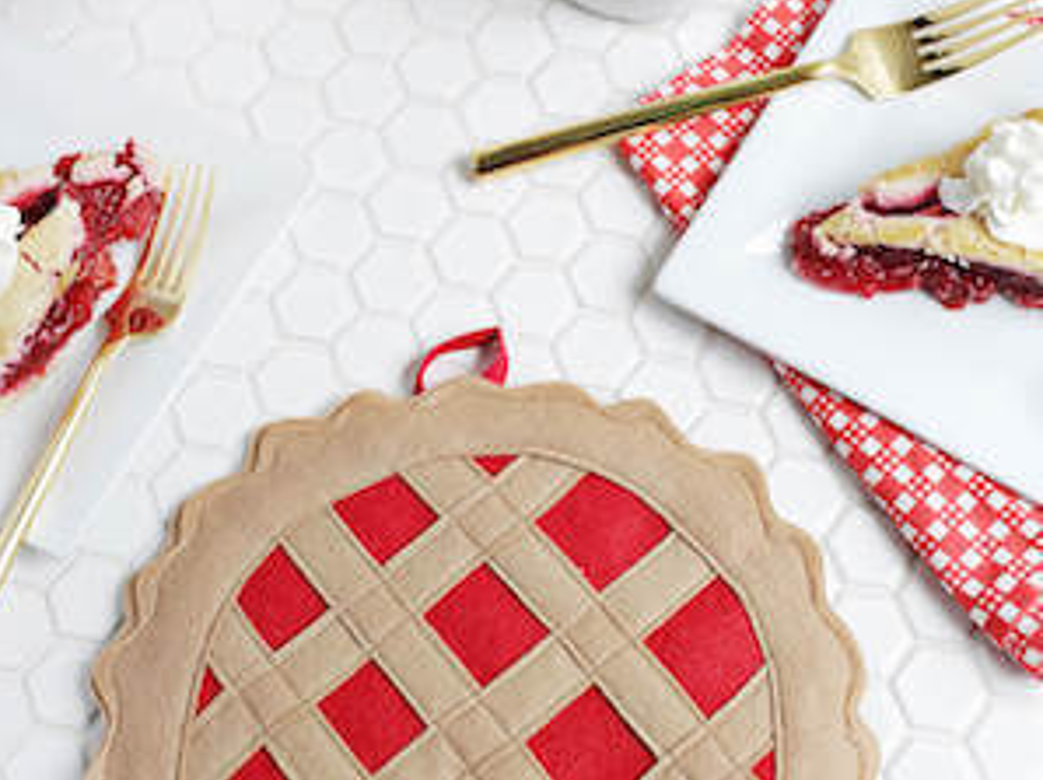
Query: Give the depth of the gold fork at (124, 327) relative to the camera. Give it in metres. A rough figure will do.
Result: roughly 0.78m
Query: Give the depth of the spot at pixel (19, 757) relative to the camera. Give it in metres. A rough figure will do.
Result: roughly 0.76m
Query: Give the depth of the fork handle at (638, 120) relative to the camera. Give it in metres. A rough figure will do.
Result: roughly 0.80m
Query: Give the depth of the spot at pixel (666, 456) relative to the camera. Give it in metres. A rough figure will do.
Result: roughly 0.78m
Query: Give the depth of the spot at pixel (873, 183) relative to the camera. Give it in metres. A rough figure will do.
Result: roughly 0.80m
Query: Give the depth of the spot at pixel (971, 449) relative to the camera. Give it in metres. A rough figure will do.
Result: roughly 0.77m
